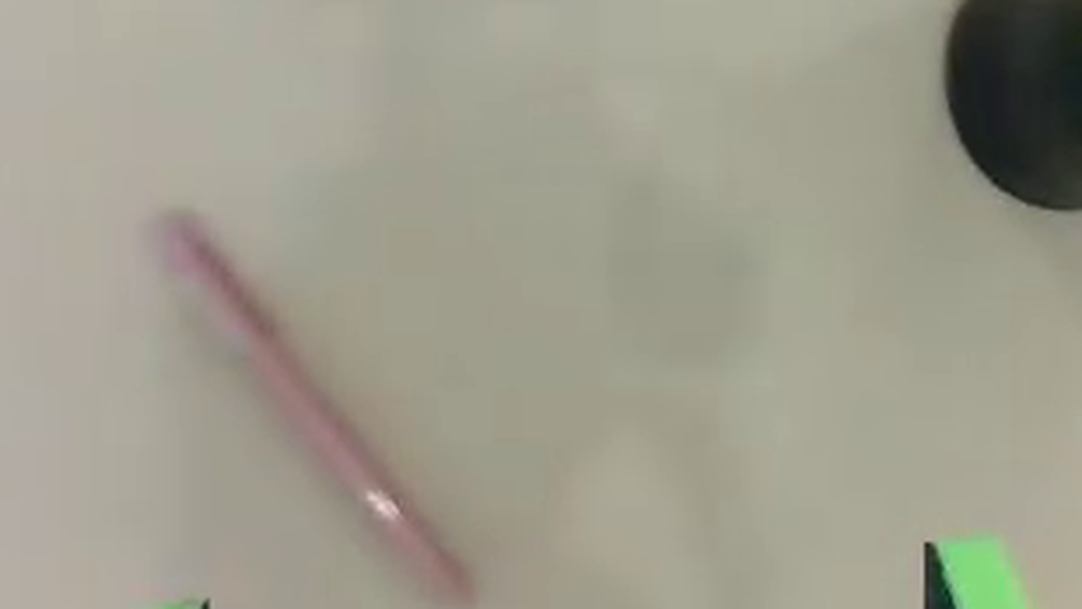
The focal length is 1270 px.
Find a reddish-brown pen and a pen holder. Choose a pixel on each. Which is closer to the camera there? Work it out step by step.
Reddish-brown pen: pixel (327, 432), depth ≈ 35.6 cm
Pen holder: pixel (1045, 124), depth ≈ 31.6 cm
Compare the depths: 31.6 < 35.6
Closer: pen holder
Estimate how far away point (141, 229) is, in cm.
35.2
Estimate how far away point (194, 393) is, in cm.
35.5
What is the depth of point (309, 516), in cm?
36.0
